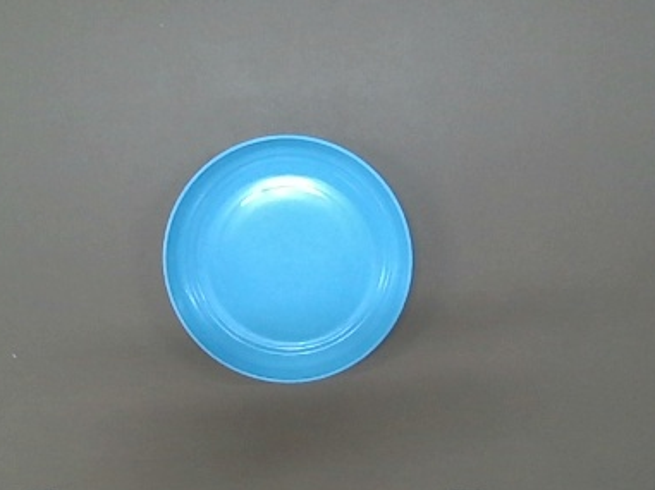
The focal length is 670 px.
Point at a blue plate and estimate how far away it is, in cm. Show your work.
Position in the image: (287, 246)
Edge pixels: (164, 259), (411, 259)
Apparent size = 411 − 164 = 247 px
Physical size ≈ 19.9 cm
Depth = focal length × physical size / apparent size = 670 × 19.9 / 247 = 54.0 cm
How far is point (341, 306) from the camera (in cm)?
55.2
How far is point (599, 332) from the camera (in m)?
0.553
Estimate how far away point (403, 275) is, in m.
0.535
